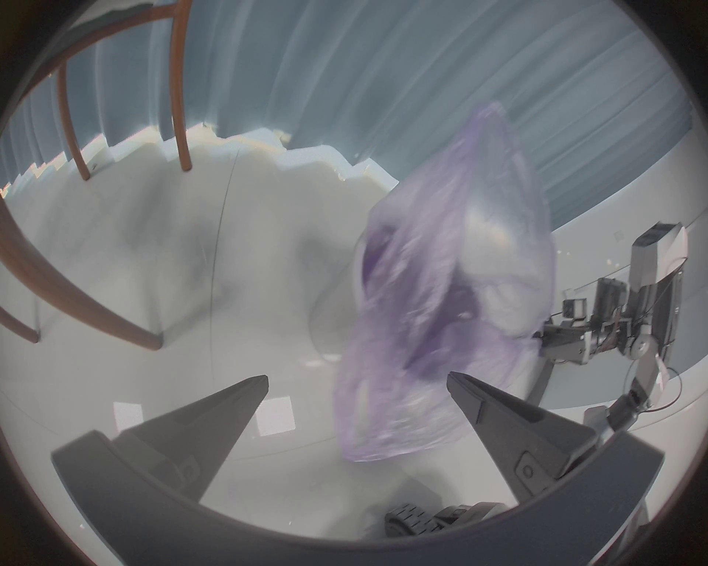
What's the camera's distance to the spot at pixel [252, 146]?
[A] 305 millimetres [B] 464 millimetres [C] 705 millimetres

[B] 464 millimetres

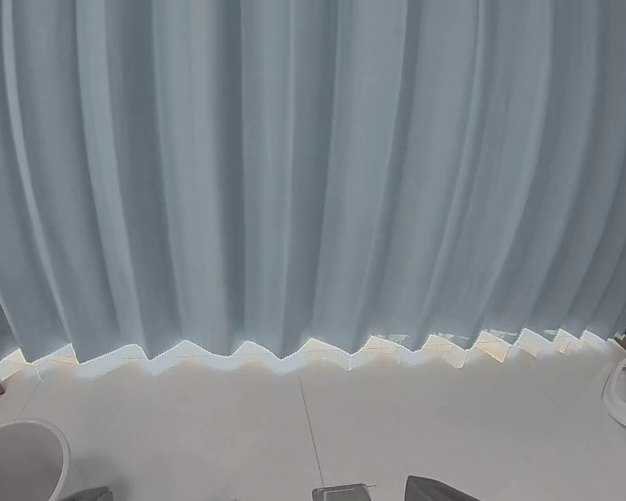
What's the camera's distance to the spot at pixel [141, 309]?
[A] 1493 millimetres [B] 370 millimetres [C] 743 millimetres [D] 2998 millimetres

[C] 743 millimetres

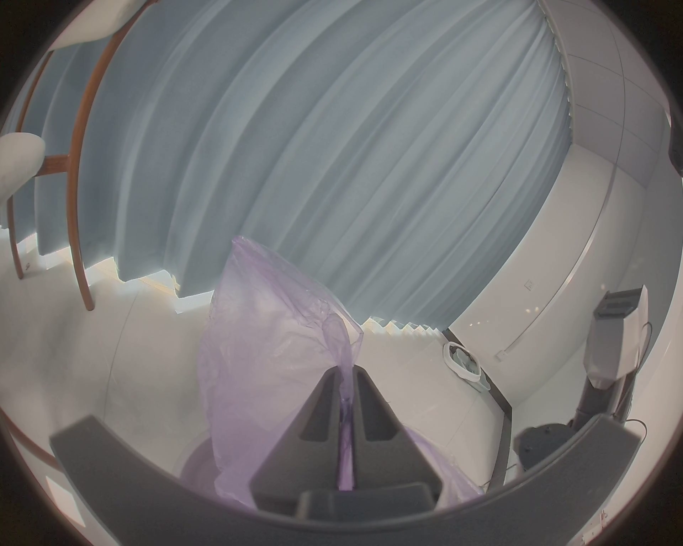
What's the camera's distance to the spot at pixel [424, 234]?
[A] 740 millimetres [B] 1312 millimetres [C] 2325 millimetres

[A] 740 millimetres

